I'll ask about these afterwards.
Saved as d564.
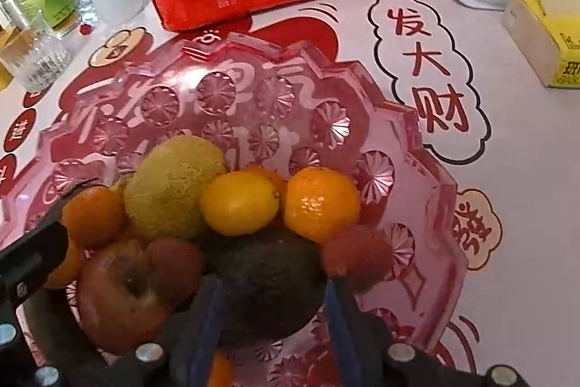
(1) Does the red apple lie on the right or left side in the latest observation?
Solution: left
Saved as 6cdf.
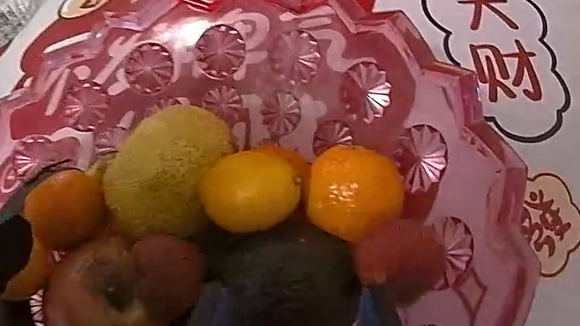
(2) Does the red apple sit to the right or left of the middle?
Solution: left
